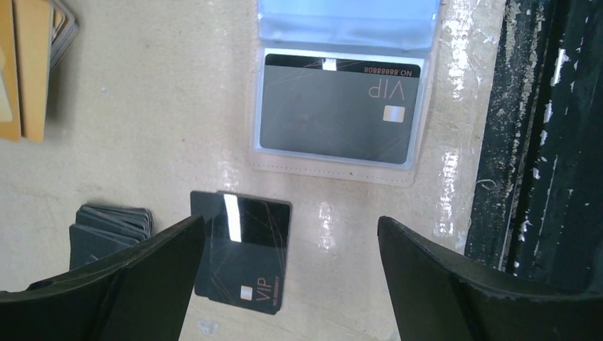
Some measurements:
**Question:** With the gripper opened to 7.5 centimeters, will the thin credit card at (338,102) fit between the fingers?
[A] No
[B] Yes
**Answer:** [B]

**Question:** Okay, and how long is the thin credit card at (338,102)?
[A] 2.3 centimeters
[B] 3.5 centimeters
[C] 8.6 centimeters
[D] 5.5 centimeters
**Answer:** [C]

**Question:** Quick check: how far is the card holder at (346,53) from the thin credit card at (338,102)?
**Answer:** 2.7 centimeters

